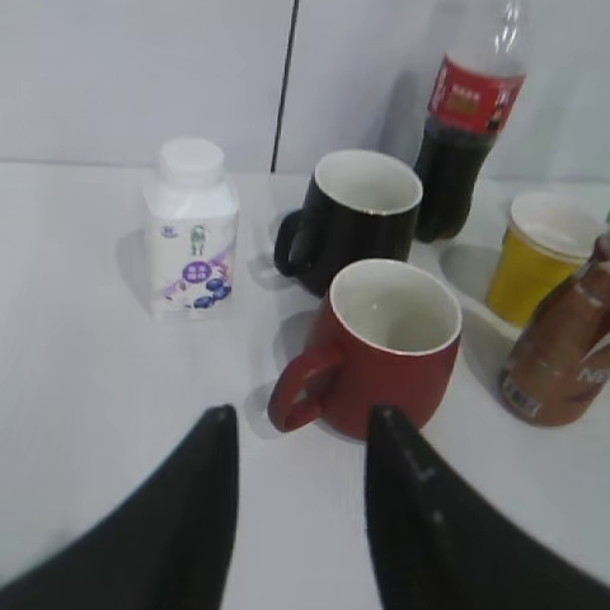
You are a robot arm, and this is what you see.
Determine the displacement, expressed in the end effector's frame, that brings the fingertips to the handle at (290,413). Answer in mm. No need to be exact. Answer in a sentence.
The gripper should go 3 mm to the left, 127 mm down and 216 mm forward.

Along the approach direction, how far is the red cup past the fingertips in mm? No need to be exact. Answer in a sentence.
The remaining forward travel before the fingers are even with the red cup is 276 mm.

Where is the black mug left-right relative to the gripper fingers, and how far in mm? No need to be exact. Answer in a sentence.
Seen from the wrist camera, the black mug is offset from the fingertips by 42 mm to the right.

